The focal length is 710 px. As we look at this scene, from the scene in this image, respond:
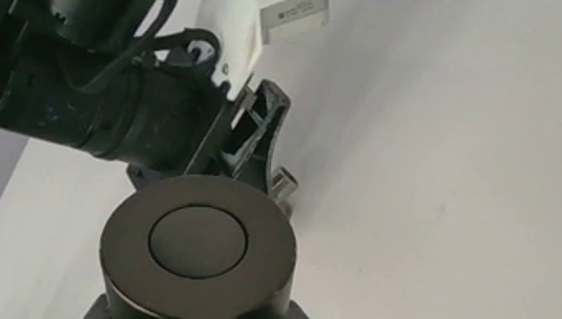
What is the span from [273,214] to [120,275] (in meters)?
0.026

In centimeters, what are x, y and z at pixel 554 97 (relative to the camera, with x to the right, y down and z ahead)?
(14.7, -3.2, 40.6)

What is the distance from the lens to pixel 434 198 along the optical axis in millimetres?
425

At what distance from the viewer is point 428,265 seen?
0.409m

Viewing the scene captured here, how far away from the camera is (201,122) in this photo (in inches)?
14.85

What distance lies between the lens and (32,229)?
2.309 feet

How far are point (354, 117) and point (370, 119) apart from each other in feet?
0.043

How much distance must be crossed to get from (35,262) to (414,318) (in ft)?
1.384

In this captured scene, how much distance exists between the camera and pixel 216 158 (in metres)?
0.386

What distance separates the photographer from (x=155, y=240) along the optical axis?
0.107 m

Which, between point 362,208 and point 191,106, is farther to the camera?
point 362,208

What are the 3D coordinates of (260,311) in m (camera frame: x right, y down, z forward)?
(-0.003, 0.022, 0.101)

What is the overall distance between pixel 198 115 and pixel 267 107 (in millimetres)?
37

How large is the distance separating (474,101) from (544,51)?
4.6 cm

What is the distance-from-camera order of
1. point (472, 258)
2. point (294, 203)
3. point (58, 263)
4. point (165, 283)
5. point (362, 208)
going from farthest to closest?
point (58, 263)
point (294, 203)
point (362, 208)
point (472, 258)
point (165, 283)

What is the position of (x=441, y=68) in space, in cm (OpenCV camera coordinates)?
(9.9, -5.6, 46.4)

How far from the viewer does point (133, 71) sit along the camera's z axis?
0.354 metres

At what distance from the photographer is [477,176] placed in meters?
0.413

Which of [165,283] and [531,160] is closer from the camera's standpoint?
[165,283]

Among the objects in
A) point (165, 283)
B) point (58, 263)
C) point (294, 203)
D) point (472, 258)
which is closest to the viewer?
point (165, 283)

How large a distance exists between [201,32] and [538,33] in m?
0.196

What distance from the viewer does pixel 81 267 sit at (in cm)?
62.3

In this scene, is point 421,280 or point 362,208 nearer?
point 421,280
